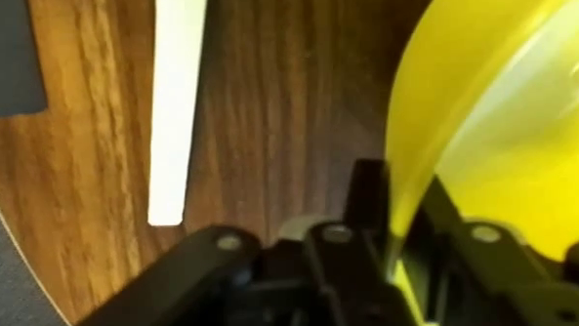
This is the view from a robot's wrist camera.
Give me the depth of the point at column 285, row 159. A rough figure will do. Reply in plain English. Relative to the camera, the point at column 285, row 159 sits at a depth of 0.22 metres.
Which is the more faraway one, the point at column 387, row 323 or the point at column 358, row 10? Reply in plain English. Comparing the point at column 358, row 10 and the point at column 387, row 323, the more distant object is the point at column 358, row 10.
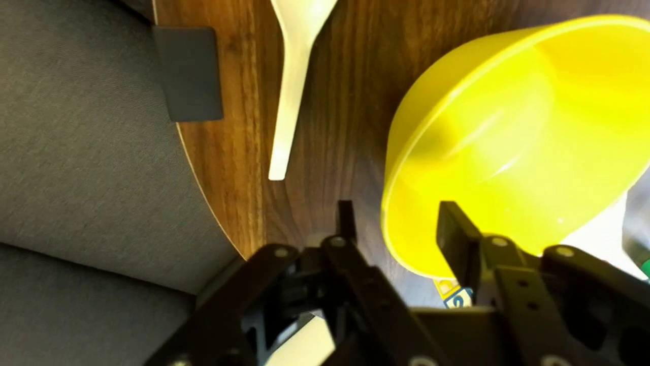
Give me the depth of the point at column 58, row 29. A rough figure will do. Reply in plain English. Relative to the camera, the point at column 58, row 29 sits at a depth of 0.75 metres.
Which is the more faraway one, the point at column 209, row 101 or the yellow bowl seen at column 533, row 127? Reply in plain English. Comparing the yellow bowl seen at column 533, row 127 and the point at column 209, row 101, the more distant object is the yellow bowl seen at column 533, row 127.
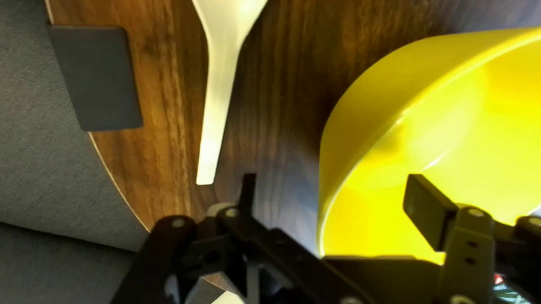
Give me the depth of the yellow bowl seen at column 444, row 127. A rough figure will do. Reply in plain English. Relative to the camera, the yellow bowl seen at column 444, row 127 sits at a depth of 0.20 metres.
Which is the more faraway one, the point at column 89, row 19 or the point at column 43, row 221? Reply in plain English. Comparing the point at column 43, row 221 and the point at column 89, row 19, the more distant object is the point at column 43, row 221.
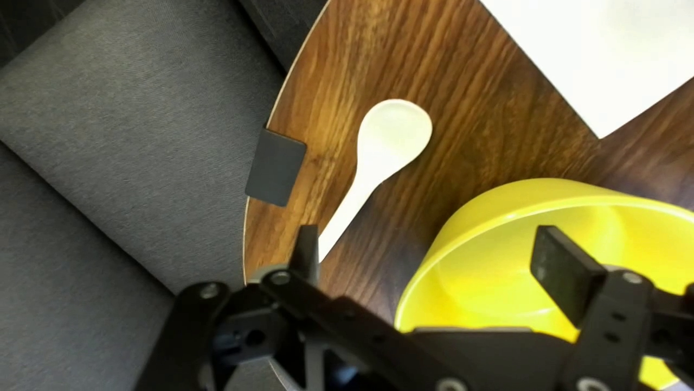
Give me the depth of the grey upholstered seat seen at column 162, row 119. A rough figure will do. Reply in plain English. Relative to the camera, the grey upholstered seat seen at column 162, row 119 sits at a depth of 0.96 metres.
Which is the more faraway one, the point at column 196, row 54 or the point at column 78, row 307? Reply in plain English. Comparing the point at column 78, row 307 and the point at column 196, row 54, the more distant object is the point at column 78, row 307.
